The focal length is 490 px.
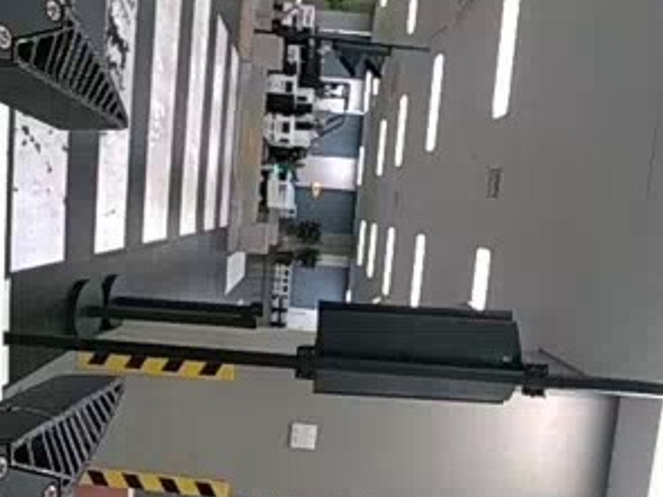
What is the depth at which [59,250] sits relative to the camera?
6.801 ft

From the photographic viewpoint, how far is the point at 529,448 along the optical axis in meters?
2.441

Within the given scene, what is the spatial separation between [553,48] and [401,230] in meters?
4.376

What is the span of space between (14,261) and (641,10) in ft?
10.314

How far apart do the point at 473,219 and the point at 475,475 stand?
2.788 metres

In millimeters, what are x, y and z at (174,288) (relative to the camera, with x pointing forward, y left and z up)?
(4044, 1339, -343)

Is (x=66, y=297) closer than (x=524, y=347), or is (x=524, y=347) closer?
(x=66, y=297)

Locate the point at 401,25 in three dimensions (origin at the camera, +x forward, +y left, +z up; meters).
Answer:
(9.266, -1.293, 4.198)

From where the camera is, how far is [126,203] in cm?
281.9

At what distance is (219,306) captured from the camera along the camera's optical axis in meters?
2.463

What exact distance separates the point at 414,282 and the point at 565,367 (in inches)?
146.54

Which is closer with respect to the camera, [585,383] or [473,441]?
[585,383]

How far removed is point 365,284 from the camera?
1056.7 cm

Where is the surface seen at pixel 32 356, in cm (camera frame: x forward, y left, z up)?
(191.9, 124.0, -44.8)

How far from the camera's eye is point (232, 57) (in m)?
5.735

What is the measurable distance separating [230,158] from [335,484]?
4.703m

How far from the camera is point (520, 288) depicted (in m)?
3.639

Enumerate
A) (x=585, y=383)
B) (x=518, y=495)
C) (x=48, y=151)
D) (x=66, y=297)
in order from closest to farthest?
(x=585, y=383)
(x=48, y=151)
(x=66, y=297)
(x=518, y=495)

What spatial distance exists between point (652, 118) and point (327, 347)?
77.07 inches

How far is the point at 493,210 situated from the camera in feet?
14.074

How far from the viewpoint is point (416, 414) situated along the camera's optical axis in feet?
7.897

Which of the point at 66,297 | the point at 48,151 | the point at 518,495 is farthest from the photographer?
the point at 518,495

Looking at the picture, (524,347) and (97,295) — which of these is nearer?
(97,295)
